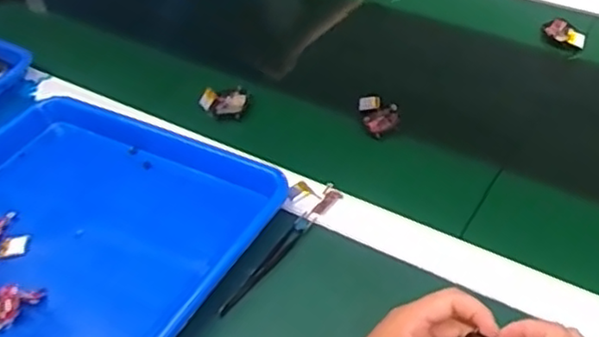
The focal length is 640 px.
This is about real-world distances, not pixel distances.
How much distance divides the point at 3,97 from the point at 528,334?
67.0cm

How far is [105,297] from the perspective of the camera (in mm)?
610

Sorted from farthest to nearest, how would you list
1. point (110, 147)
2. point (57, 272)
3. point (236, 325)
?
point (110, 147)
point (57, 272)
point (236, 325)

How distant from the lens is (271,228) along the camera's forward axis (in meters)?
0.612

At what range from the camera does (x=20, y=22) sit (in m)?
1.238

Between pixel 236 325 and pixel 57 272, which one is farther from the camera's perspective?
pixel 57 272

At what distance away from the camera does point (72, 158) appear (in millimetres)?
749

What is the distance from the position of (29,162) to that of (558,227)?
54.1 centimetres

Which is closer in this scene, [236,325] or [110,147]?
[236,325]

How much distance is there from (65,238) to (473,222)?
376 millimetres

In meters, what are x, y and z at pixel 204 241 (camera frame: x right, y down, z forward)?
(-0.075, 0.063, 0.615)

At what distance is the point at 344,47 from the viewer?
4.389 feet

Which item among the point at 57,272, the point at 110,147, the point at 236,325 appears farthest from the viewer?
the point at 110,147

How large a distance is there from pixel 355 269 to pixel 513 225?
0.493 ft

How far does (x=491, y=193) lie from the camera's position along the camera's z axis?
1.943 ft

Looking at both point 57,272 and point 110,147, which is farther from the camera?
point 110,147

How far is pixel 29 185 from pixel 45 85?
158 mm

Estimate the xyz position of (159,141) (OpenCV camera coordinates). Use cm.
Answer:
(-13.2, -3.0, 70.7)

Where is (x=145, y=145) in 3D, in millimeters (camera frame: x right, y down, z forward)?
(-146, -26, 714)

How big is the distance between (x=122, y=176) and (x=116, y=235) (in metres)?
0.075

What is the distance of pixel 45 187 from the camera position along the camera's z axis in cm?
73.6

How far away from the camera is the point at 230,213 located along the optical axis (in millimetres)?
618

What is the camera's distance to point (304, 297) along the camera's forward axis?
1.884 ft
